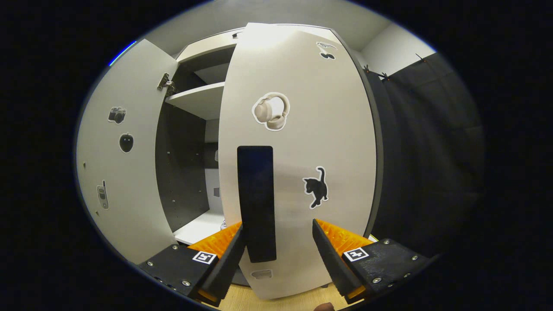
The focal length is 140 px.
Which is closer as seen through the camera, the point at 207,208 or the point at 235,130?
the point at 235,130

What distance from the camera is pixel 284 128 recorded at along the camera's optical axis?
16.1cm

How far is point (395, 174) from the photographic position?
0.589 m

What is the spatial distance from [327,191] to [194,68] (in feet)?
1.764

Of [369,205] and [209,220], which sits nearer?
[369,205]

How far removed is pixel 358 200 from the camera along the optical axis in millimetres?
173

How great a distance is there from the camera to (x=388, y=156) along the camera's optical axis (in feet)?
1.960

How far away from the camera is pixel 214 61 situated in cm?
29.0

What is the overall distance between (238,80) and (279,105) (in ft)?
0.235

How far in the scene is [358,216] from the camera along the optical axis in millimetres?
173

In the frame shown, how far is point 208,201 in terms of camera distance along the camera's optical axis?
49.7cm

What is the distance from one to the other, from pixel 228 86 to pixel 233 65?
47 mm

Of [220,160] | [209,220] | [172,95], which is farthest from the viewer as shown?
[209,220]

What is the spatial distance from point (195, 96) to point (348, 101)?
1.121 ft

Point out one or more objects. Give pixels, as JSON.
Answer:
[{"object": "dark handle", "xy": [256, 203]}]

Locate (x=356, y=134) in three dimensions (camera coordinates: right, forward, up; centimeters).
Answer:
(11.3, 17.1, 4.0)

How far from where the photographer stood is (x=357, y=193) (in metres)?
0.172

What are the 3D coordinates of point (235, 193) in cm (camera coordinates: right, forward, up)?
(-5.0, 15.4, -4.7)
